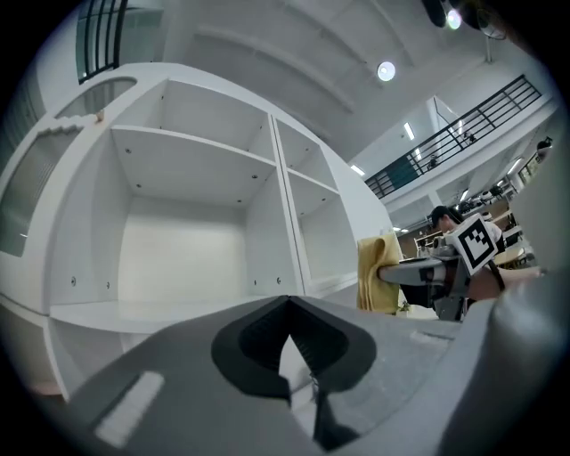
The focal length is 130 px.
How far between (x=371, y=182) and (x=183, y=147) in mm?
4710

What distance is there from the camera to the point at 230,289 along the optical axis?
37.4cm

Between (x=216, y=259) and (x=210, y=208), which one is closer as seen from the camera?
(x=216, y=259)

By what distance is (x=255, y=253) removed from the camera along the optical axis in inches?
14.96

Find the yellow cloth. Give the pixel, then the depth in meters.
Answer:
(377, 272), 0.195 meters

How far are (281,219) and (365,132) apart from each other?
4727 mm

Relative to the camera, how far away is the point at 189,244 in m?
0.35

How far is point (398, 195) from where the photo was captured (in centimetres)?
299.2

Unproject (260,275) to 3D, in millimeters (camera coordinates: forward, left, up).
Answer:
(343, 69, -124)

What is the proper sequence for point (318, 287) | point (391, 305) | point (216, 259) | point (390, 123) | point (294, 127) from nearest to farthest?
point (391, 305), point (318, 287), point (216, 259), point (294, 127), point (390, 123)

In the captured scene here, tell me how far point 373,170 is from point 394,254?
461.6 cm

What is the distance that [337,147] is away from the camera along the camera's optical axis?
369.6 centimetres

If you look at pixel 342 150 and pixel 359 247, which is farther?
pixel 342 150

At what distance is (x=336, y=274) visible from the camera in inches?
18.79

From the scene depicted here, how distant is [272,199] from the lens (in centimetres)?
32.4

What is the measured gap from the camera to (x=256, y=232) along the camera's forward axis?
0.39 m

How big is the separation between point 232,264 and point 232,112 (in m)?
0.56

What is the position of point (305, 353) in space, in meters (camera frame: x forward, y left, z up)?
(0.080, -0.015, -0.095)
